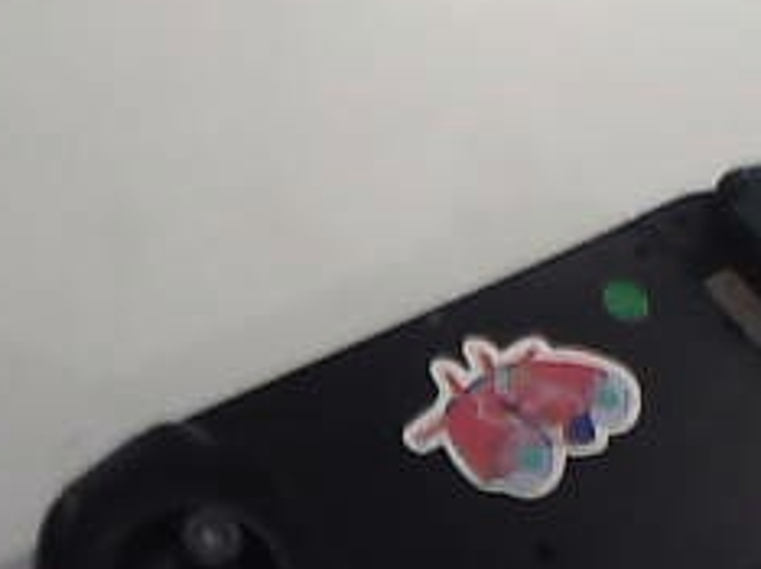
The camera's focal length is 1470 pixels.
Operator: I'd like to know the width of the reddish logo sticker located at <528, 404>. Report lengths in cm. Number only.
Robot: 3.7
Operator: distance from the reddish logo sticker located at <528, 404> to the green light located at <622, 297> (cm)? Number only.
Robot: 3.9
